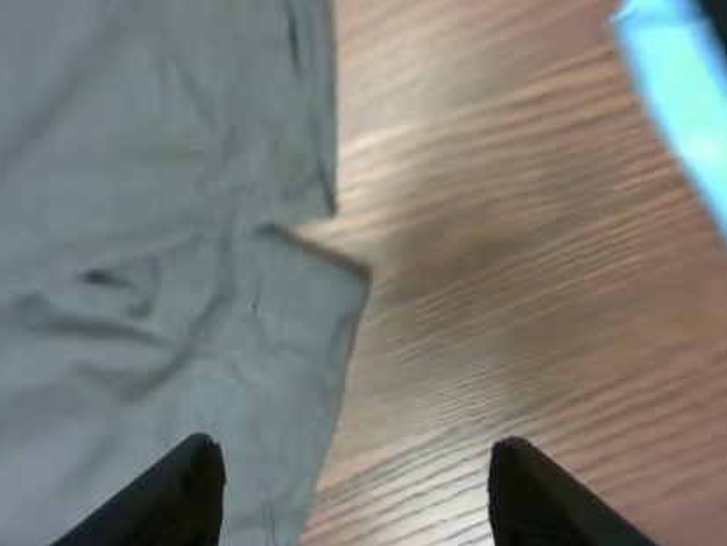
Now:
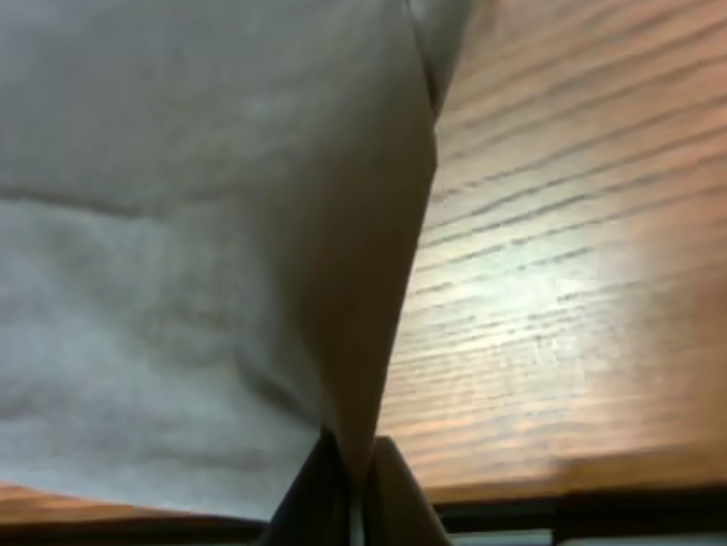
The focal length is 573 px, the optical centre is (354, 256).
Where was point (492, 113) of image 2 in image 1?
[453, 478]
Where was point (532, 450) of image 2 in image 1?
out of view
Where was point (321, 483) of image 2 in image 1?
on the gripper
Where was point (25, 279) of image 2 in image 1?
out of view
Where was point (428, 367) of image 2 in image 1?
out of view
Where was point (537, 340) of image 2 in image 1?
out of view
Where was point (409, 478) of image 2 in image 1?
on the gripper
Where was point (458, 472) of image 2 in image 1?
out of view
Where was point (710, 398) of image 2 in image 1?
out of view
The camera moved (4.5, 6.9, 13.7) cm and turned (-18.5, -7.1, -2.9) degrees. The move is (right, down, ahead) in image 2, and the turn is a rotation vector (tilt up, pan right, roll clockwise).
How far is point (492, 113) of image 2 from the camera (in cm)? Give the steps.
Same point in image 1: (453, 478)
Lens distortion: small
With the camera's turn undone = (453, 478) rotated by (18.5, 7.1, 2.9) degrees = (513, 292)
Parallax in y = 292 − 113 = 179 px
Pixels from centre = 292 − 256 = 36 px
Depth = (focal length × move down − pixels from centre × move ahead) / parallax = (573 × 6.9 − 36 × 13.7) / 179 = (3953.7 − 493.2) / 179 = 3460.5 / 179 = 19.3 cm
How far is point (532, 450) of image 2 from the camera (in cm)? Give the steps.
Same point in image 1: out of view, so can't triangulate
Depth ≈ 25.1 cm
